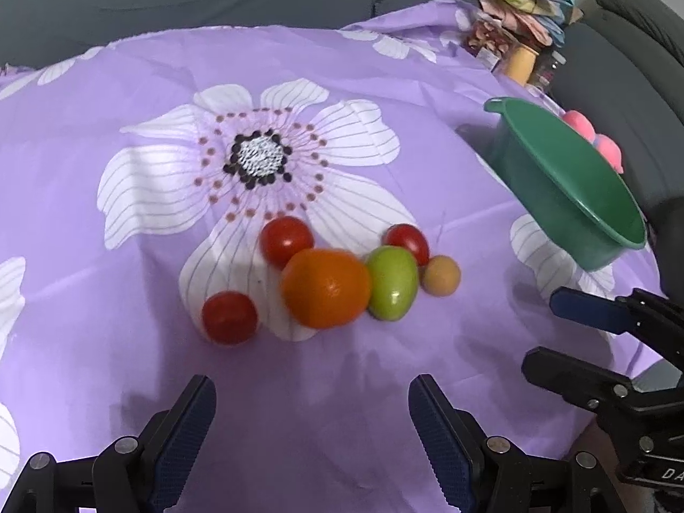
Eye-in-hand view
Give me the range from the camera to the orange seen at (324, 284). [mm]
151
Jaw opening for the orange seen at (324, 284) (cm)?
4.4
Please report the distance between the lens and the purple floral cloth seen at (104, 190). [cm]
16.8
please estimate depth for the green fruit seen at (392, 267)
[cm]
17.3
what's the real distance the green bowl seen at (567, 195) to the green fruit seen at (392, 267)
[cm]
15.8
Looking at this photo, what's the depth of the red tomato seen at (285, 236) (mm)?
177
